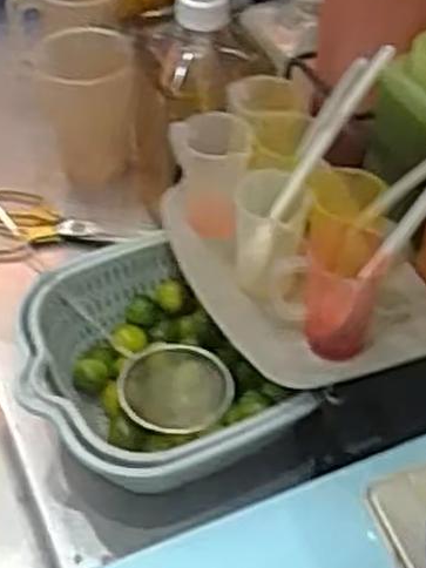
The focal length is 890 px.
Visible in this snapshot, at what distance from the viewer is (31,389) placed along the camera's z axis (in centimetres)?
61.1

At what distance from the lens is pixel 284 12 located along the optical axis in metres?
0.77

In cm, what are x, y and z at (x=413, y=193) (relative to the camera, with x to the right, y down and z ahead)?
(12.3, -5.6, 54.2)

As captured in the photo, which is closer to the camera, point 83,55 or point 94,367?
point 94,367

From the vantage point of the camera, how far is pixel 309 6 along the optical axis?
0.75 meters

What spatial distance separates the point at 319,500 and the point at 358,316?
12.6cm

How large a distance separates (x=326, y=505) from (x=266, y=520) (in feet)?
0.14

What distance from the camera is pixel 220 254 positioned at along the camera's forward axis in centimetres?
67.4

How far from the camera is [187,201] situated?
685 mm

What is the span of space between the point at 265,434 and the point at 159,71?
0.31 meters

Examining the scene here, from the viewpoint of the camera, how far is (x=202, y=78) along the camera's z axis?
0.76 meters

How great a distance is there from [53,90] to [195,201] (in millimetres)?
331

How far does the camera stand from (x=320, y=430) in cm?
64.2

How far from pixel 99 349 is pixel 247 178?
0.19 m

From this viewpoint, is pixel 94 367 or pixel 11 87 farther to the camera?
pixel 11 87

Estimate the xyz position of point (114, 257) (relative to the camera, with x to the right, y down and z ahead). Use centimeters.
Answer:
(-7.7, -2.1, 71.2)

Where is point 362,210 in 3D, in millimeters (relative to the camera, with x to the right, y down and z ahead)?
(98, -48, 583)

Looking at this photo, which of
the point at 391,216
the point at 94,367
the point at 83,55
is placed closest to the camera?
the point at 391,216

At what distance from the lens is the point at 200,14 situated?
70.9 centimetres

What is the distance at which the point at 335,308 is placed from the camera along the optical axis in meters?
0.57

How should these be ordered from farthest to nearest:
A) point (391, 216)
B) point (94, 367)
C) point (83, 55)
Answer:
point (83, 55), point (94, 367), point (391, 216)

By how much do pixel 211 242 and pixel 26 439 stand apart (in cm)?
20.0
